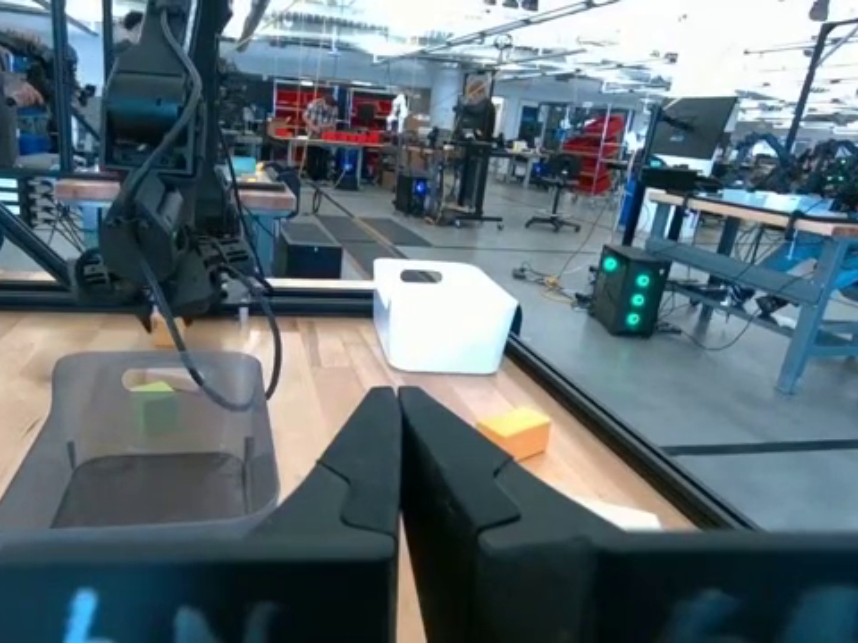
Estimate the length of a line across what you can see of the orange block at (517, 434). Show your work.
Real size ≈ 3.8 cm
Opposite edges: (509, 412), (525, 456)
Apparent size = sqrt((525 - 509)^2 + (456 - 412)^2) = 47 px
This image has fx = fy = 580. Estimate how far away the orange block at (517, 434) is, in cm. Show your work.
Depth = focal length * real size / apparent size = 580 * 3.8 / 47 = 46.9 cm
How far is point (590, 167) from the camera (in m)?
4.822
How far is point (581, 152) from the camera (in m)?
4.789
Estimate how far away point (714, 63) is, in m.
4.261
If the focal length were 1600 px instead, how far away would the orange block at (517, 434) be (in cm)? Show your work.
Depth = focal length * real size / apparent size = 1600 * 3.8 / 47 = 129.4 cm
